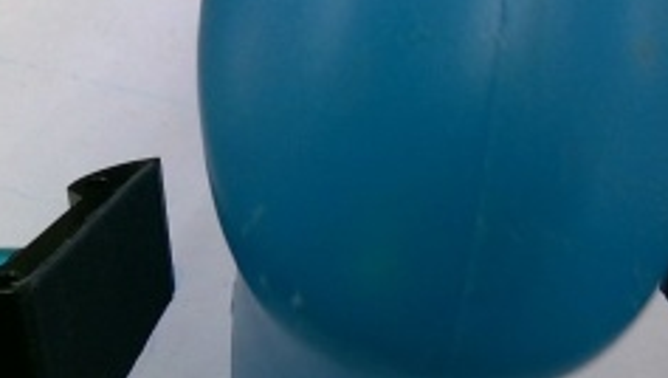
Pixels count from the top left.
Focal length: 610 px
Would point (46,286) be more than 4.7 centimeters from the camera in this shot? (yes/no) yes
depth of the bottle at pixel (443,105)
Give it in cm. 6.0 centimeters
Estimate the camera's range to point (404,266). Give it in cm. 5.4 centimeters
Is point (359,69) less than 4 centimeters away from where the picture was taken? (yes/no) no
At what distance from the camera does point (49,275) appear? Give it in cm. 7.1 centimeters
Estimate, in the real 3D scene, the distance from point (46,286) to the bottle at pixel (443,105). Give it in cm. 4.9 centimeters
